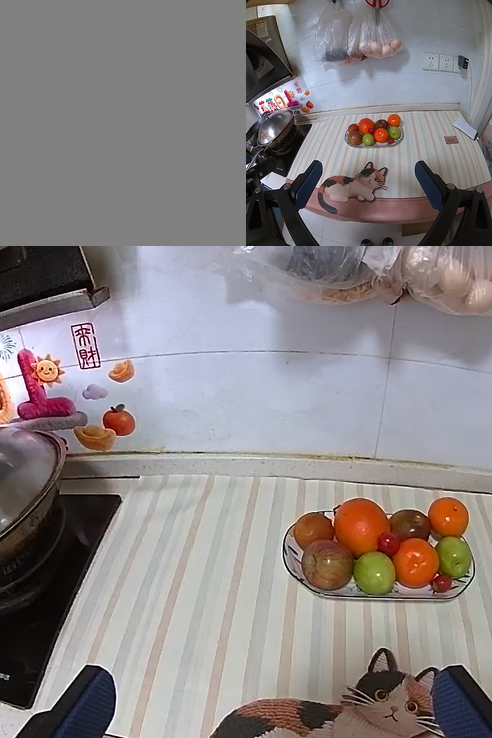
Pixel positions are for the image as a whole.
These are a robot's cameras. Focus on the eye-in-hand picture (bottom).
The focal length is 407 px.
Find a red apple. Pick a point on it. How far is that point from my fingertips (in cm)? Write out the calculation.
Where the fingertips would meet: pixel (270, 657), depth ≈ 13.1 cm
Red apple: pixel (327, 564), depth ≈ 49.1 cm
Forward = object depth - fingertip depth = 49.1 - 13.1 = 36.0 cm
Right of the fingertips ≈ 6.9 cm
Down from the fingertips ≈ -1.9 cm
Straight-line distance = √(forward² + right² + down²) = √(36.0² + 6.9² + (-1.9)²) = 36.7 cm
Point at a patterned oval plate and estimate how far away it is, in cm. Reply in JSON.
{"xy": [465, 581], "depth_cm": 51.5}
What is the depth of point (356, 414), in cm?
61.0
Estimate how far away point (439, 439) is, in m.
0.626
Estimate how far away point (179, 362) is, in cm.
56.5
